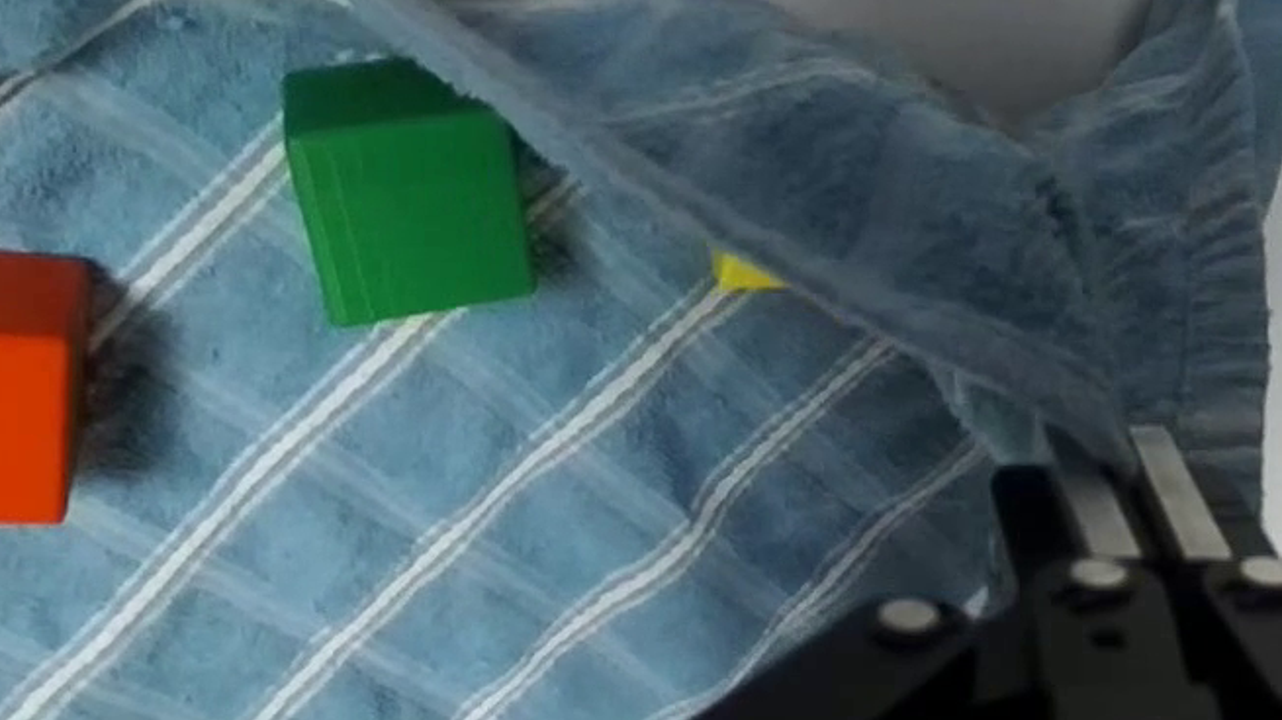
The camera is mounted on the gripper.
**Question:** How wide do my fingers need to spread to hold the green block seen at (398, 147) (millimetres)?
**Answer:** Approx. 50 millimeters

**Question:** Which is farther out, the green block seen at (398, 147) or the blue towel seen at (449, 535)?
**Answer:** The blue towel

